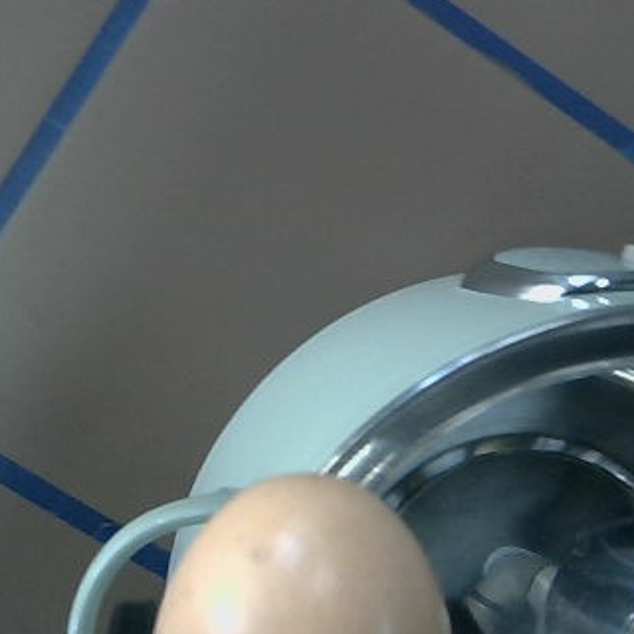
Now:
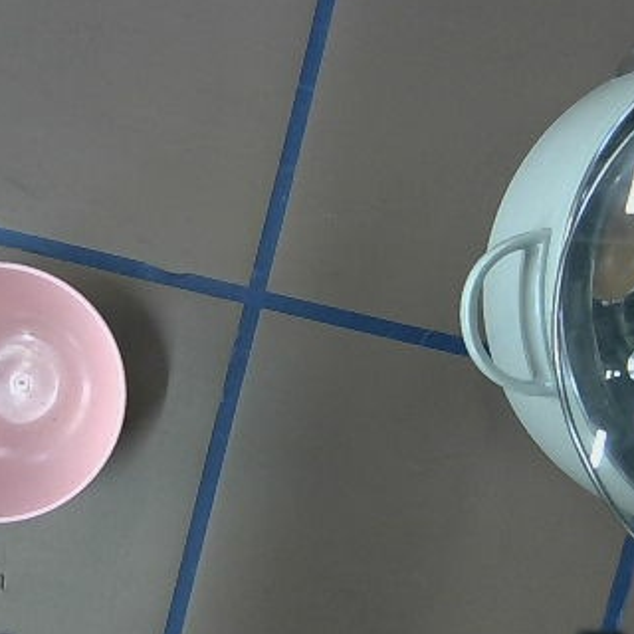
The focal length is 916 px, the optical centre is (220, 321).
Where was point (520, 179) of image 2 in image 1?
[284, 379]
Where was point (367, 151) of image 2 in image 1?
[111, 244]
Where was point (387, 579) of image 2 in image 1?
out of view
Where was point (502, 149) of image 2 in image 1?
[296, 308]
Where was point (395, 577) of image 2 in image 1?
out of view
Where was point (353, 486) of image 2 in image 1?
out of view
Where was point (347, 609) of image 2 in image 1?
out of view
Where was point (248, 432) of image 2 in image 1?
out of view
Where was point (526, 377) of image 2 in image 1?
out of view
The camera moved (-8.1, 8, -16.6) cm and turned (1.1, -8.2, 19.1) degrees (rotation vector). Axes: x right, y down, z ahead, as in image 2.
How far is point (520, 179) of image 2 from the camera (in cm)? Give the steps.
Match in image 1: (284, 379)
Lens distortion: small
With the camera's turn undone = (284, 379) rotated by (-1.1, 8.2, -19.1) degrees = (435, 351)
Parallax in y = 351 - 179 = 172 px
Pixels from centre = 351 - 321 = 30 px
Depth = (focal length × move down - pixels from centre × move ahead) / parallax = (916 × 8 - 30 × (-16.6)) / 172 = (7328 - (-498)) / 172 = 7826 / 172 = 45.5 cm
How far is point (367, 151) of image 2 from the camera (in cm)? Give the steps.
Match in image 1: (111, 244)
Lens distortion: small
With the camera's turn undone = (111, 244) rotated by (-1.1, 8.2, -19.1) degrees = (224, 280)
Parallax in x = 224 - 367 = -143 px
Pixels from centre = 224 - 220 = 4 px
Depth = (focal length × move right - pixels from centre × move ahead) / parallax = (916 × (-8.1) - 4 × (-16.6)) / (-143) = (-7419.6 - (-66.4)) / (-143) = -7353.2 / (-143) = 51.4 cm
